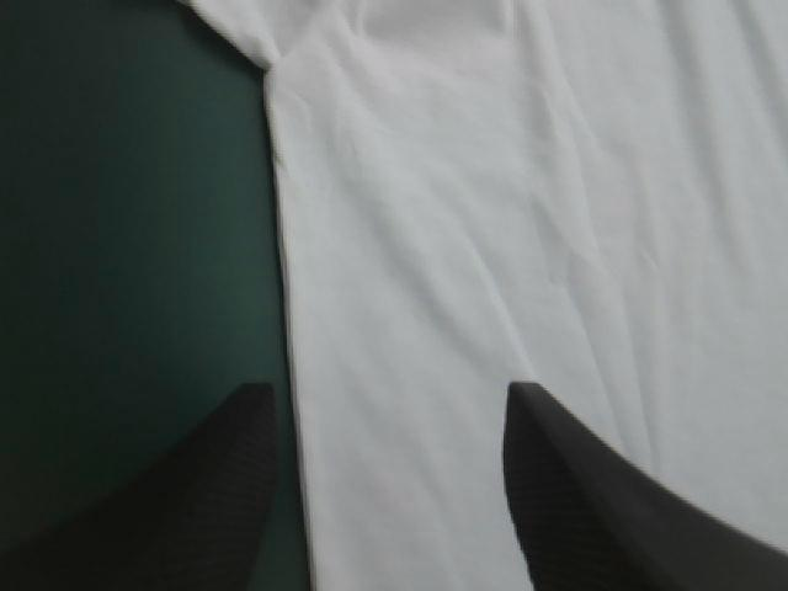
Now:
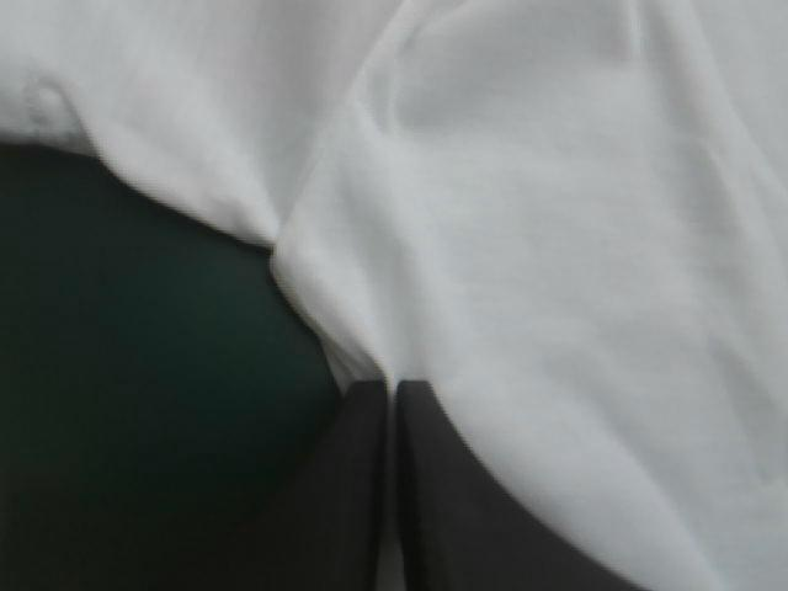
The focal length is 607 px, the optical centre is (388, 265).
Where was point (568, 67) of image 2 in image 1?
[460, 25]
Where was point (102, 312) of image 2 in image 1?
[175, 85]
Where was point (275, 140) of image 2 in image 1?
[286, 21]
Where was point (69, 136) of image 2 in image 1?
out of view
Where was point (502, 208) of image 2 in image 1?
[411, 92]
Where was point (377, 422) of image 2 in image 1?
on the gripper
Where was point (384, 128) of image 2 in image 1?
[349, 28]
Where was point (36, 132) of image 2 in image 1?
out of view
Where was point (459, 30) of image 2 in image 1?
out of view
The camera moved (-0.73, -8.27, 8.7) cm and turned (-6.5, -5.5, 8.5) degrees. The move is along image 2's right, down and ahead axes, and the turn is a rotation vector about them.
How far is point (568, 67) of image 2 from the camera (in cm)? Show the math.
Match in image 1: (460, 25)
Lens distortion: small
Without the rotation = (460, 25) rotated by (6.5, 5.5, -8.5) degrees = (481, -76)
Shift in y = -76 − 67 = -143 px
Pixels from centre = -76 − 265 = -341 px
Depth = (focal length × move down − pixels from centre × move ahead) / shift = (607 × (-8.27) − (-341) × 8.7) / (-143) = (-5019.89 − (-2966.7)) / (-143) = -2053.19 / (-143) = 14.4 cm
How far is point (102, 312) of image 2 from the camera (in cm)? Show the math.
Match in image 1: (175, 85)
Lens distortion: small
Without the rotation = (175, 85) rotated by (6.5, 5.5, -8.5) degrees = (202, 44)
Shift in y = 44 − 312 = -268 px
Pixels from centre = 44 − 265 = -221 px
Depth = (focal length × move down − pixels from centre × move ahead) / shift = (607 × (-8.27) − (-221) × 8.7) / (-268) = (-5019.89 − (-1922.7)) / (-268) = -3097.19 / (-268) = 11.6 cm
